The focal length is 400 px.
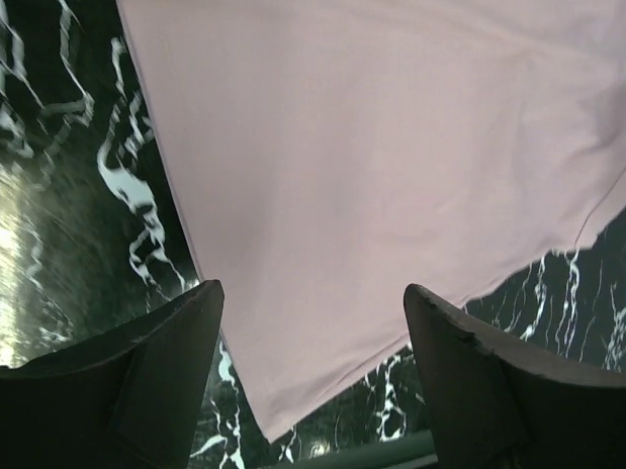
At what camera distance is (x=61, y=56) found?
178mm

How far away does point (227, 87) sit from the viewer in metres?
0.212

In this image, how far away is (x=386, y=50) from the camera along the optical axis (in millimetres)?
251

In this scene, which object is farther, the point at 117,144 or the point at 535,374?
the point at 117,144

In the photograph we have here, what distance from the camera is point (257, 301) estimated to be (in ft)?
0.777

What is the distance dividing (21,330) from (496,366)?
0.678 ft

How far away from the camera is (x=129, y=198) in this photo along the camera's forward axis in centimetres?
19.8

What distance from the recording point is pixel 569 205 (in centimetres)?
36.2

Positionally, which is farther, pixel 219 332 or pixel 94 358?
pixel 219 332

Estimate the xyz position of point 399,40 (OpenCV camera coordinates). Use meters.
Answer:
(0.056, -0.126, 0.255)

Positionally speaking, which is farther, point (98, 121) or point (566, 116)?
point (566, 116)

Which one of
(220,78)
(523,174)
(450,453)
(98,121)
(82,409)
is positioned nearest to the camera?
(82,409)

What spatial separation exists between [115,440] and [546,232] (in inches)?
14.85

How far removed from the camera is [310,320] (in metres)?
0.255

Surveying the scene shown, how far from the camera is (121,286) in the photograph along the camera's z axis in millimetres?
202

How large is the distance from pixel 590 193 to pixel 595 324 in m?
0.146

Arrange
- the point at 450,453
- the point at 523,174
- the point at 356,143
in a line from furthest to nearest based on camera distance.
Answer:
the point at 523,174
the point at 356,143
the point at 450,453

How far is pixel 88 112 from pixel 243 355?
0.154 meters

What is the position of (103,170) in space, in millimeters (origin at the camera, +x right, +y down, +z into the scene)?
(-101, -31, 191)

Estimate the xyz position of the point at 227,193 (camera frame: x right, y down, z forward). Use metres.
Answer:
(-0.048, -0.023, 0.220)

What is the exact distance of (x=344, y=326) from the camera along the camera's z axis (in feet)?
0.879

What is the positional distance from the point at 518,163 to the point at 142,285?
0.296 m

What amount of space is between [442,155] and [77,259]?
239mm
